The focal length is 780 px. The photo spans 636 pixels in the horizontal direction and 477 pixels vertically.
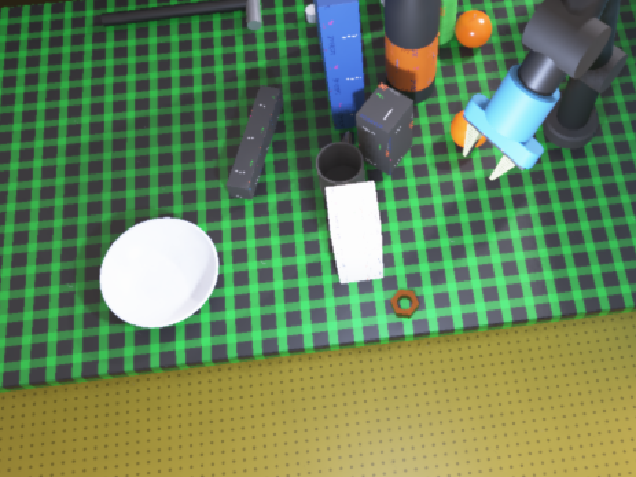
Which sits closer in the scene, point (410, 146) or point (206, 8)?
point (410, 146)

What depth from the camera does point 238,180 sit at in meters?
1.295

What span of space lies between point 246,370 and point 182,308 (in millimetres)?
622

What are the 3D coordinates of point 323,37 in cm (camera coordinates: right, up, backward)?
(0.9, 29.0, -113.8)

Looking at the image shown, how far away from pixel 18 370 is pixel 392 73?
754 mm

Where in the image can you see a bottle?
[411,29]

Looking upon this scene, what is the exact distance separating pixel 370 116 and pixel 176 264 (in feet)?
1.284

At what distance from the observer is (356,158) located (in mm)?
1288

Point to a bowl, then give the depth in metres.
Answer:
[158, 272], 1.285 metres

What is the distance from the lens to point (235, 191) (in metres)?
1.310

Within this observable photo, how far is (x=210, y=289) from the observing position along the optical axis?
4.004 ft

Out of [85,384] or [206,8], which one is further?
[85,384]

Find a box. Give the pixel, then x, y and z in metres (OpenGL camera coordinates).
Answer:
(335, 13), at (0.026, 0.314, -1.092)

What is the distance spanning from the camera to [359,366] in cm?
181.4

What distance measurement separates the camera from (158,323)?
3.990 feet

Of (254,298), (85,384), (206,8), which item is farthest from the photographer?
(85,384)

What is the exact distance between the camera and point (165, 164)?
1.370 m

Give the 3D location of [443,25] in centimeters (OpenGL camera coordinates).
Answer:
(22.1, 37.7, -136.6)

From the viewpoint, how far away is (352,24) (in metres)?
1.117

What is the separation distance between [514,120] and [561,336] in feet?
3.238
